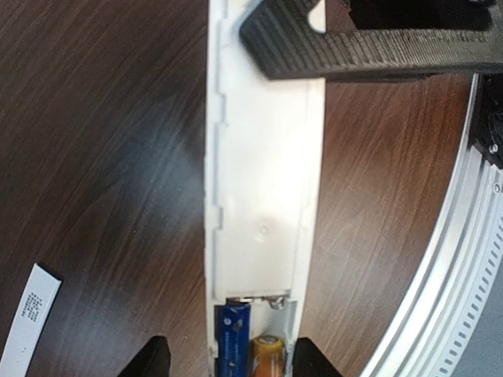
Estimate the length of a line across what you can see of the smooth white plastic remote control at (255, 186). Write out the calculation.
Physical span ≈ 2.9 cm
Endpoints: (205, 185), (319, 188)
Apparent span = √((319 - 205)² + (188 - 185)²) = 114 px
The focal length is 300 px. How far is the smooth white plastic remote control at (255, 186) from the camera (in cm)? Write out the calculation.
Depth = focal length · physical span / apparent span = 300 · 2.9 / 114 = 7.6 cm
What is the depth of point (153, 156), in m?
0.23
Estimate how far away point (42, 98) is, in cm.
22.6
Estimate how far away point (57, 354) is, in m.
0.21
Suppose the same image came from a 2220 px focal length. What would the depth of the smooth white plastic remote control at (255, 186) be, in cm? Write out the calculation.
Depth = focal length · physical span / apparent span = 2220 · 2.9 / 114 = 56.5 cm
